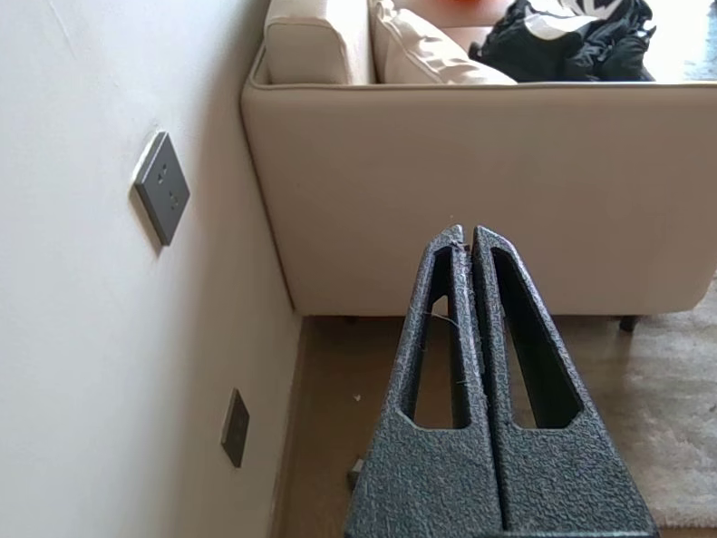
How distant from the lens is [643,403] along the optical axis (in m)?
1.190

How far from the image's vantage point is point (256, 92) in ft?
2.846

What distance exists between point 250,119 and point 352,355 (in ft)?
2.067

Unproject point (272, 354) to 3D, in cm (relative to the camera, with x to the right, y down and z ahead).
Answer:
(-15.1, 15.3, 106.8)

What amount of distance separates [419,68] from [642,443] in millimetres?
843

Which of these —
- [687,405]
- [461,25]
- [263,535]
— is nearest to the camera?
[263,535]

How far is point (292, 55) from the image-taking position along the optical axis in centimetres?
86.0

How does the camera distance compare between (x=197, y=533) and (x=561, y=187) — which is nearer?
(x=197, y=533)

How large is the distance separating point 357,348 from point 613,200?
0.656m

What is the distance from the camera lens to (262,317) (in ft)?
3.279

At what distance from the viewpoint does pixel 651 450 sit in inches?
44.19

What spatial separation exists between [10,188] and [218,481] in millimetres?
501

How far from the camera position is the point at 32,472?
412 millimetres

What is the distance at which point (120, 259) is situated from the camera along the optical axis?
1.748 feet

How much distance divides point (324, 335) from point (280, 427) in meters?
0.306

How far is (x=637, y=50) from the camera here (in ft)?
3.962

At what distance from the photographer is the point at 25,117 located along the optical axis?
41.3cm

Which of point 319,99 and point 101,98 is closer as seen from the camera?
point 101,98

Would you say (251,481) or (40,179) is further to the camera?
(251,481)

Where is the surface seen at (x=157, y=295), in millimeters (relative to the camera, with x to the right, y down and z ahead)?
(-197, 27, 605)

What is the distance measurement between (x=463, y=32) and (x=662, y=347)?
0.895m

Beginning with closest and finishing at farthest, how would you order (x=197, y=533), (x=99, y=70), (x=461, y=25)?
1. (x=99, y=70)
2. (x=197, y=533)
3. (x=461, y=25)

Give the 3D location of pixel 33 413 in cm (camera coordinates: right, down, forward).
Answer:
(-21.5, 9.7, 41.3)
